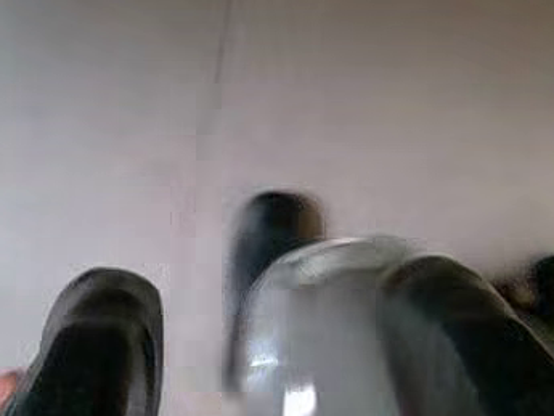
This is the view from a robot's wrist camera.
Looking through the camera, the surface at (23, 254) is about 58.9 cm away.
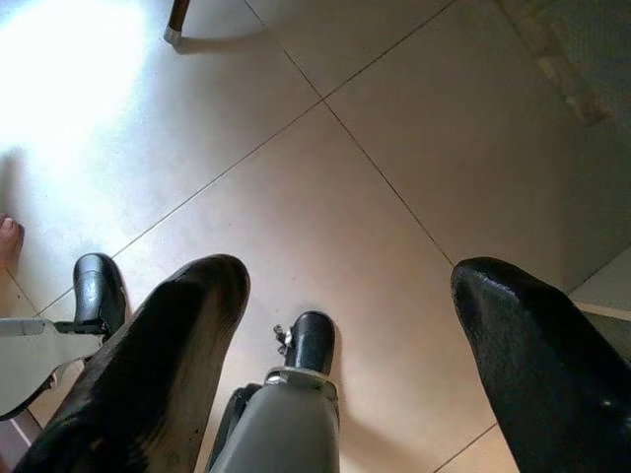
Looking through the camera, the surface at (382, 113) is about 65.0 cm away.
